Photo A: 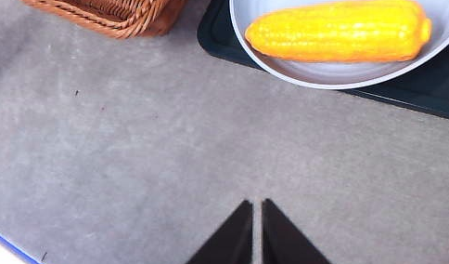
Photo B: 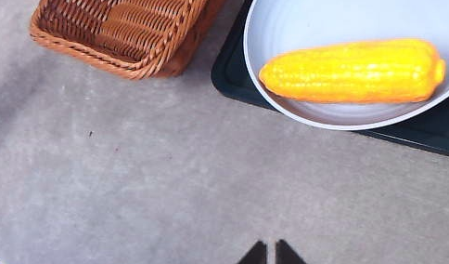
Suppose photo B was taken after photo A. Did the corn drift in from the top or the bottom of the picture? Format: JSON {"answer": "the top"}
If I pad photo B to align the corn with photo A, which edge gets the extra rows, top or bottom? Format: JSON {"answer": "bottom"}
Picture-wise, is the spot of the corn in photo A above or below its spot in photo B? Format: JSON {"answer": "above"}
